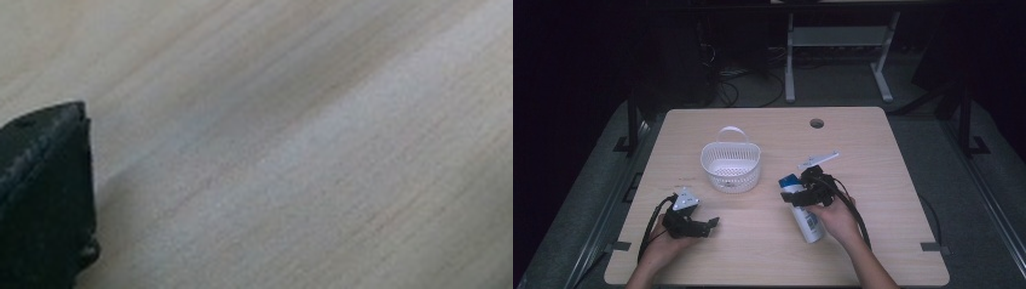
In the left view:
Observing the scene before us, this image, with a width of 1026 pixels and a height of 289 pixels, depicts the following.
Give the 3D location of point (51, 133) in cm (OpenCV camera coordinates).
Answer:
(-2.8, -0.2, 8.2)

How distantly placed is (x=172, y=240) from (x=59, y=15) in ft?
0.188

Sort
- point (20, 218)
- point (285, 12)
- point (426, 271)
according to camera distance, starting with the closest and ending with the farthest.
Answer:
point (20, 218)
point (426, 271)
point (285, 12)

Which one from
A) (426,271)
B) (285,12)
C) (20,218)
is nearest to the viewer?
(20,218)

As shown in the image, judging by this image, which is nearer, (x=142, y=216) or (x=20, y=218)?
(x=20, y=218)

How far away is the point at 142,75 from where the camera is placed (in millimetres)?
123

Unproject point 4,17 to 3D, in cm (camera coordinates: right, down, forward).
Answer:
(-5.5, -2.8, 13.0)

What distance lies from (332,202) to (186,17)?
0.051 m

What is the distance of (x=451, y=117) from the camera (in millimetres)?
117

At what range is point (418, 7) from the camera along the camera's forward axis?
128 mm

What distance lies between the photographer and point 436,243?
0.108 meters

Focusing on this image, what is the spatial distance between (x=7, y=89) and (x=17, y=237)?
6.0cm

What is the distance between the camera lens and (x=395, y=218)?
11.0 cm

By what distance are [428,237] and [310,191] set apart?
0.023 m

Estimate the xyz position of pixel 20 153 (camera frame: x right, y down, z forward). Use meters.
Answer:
(-0.030, 0.001, 0.077)

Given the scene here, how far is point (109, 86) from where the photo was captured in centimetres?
12.3

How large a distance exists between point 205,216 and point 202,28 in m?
0.041

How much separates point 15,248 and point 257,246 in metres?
0.047

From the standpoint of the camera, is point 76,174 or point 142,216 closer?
point 76,174

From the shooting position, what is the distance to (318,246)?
10.8 centimetres

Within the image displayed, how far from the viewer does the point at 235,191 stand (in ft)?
0.371

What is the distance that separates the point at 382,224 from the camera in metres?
0.109
